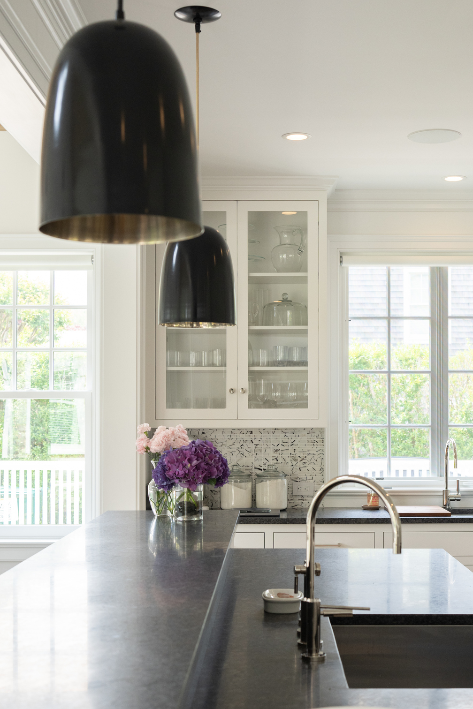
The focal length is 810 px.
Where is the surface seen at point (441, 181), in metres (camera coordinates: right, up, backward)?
(1.13, 0.95, -4.46)

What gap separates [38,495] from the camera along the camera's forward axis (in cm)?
432

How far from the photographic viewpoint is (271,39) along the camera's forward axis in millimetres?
2744

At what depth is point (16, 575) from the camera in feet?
6.19

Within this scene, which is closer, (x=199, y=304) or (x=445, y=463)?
(x=199, y=304)

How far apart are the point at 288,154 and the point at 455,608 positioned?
2.50m

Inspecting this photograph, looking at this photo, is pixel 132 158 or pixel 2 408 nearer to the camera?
pixel 132 158

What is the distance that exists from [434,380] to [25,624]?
370cm

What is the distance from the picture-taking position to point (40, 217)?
1088 millimetres

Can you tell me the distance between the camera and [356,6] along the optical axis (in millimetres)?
2512

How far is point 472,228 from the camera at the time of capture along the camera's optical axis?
4705 millimetres

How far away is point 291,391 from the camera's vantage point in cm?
437

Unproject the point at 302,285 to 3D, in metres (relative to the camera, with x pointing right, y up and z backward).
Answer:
(0.36, 0.37, -4.41)

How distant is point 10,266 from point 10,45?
2163mm

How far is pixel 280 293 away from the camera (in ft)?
14.5

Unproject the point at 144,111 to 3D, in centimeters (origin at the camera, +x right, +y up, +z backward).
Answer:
(-11, 30, -103)

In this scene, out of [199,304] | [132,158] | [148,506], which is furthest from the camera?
[148,506]

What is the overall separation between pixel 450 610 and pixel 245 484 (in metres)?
2.31

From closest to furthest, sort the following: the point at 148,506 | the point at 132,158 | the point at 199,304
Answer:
the point at 132,158 → the point at 199,304 → the point at 148,506

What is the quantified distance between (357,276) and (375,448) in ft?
3.35

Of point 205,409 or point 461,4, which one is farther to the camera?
point 205,409

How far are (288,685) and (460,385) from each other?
3.47m

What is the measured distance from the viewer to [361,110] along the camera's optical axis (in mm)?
3384
